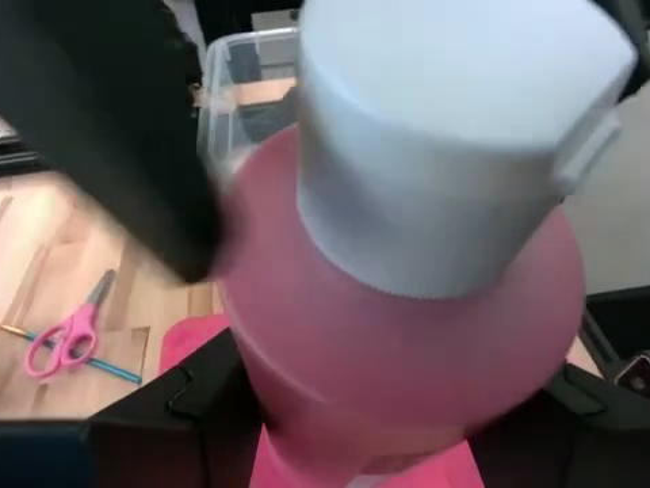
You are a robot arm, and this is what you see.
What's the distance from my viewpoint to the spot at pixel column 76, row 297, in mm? 425 mm.
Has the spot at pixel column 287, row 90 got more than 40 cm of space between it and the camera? Yes.
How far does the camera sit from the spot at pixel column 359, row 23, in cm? 3.5 cm.
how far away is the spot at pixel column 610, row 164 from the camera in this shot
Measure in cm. 185.8 cm.
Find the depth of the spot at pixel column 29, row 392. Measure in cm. 35.5 cm.
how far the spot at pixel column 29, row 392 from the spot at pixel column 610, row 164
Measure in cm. 213.9 cm.
